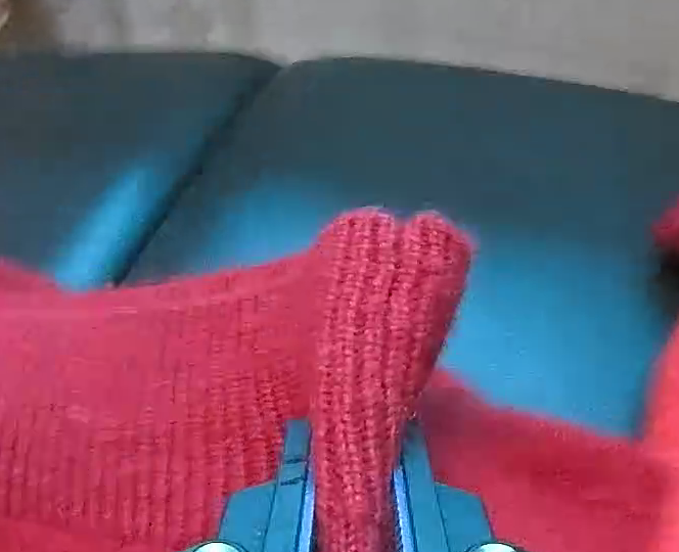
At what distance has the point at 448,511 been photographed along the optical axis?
0.090 meters

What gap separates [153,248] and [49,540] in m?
0.170

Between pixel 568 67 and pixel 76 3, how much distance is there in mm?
563

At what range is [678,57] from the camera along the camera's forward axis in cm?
53.0

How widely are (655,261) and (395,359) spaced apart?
0.624ft

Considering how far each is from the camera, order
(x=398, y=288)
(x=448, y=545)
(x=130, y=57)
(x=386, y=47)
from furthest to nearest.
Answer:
(x=386, y=47) > (x=130, y=57) > (x=398, y=288) > (x=448, y=545)

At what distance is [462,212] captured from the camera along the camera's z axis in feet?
0.945

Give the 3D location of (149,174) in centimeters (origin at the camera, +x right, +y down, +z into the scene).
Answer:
(-10.5, -5.6, 33.6)

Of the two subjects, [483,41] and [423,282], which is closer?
[423,282]

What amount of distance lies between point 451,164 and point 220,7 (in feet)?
1.443

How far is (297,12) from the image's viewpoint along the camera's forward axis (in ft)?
2.037

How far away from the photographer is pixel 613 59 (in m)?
0.557

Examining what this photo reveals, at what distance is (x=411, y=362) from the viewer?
115 mm

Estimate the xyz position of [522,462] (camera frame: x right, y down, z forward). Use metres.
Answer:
(0.046, 0.048, 0.152)

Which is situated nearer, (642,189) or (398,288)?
(398,288)

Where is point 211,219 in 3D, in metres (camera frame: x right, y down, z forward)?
(-0.062, -0.027, 0.303)

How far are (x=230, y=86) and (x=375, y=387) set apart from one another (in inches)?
12.73

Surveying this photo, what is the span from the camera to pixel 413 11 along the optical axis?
58.6 cm

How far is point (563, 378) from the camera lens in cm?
22.0

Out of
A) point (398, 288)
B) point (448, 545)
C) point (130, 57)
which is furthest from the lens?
point (130, 57)

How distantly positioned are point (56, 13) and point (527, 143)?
62.3cm

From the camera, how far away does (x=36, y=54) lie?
18.85 inches

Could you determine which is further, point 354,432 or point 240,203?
point 240,203
